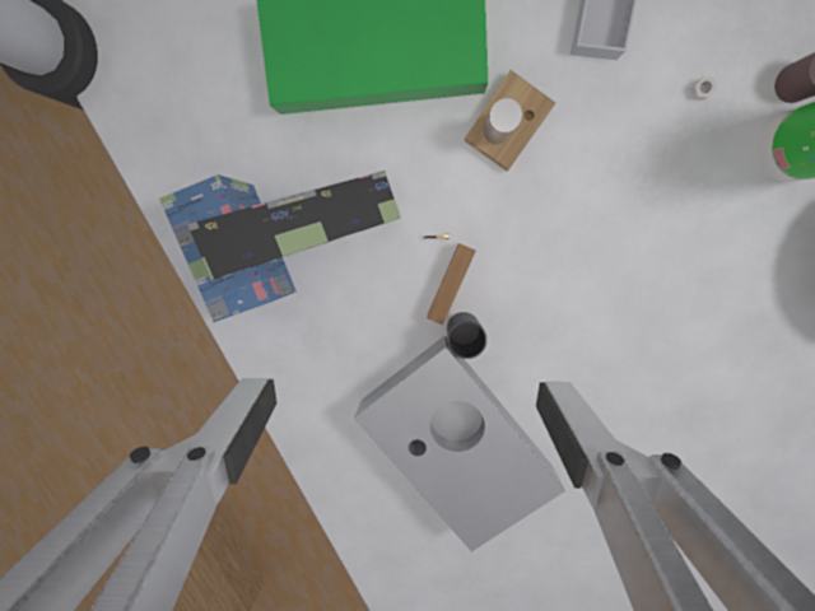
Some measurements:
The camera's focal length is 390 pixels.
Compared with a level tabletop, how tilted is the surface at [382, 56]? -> 0 degrees.
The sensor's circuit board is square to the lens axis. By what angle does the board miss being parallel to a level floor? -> 11 degrees.
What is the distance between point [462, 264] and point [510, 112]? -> 133 millimetres.
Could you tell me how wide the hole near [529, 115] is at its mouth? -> 9 millimetres.
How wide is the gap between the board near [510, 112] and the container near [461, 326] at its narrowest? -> 141 millimetres.
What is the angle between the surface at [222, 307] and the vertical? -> 90 degrees.
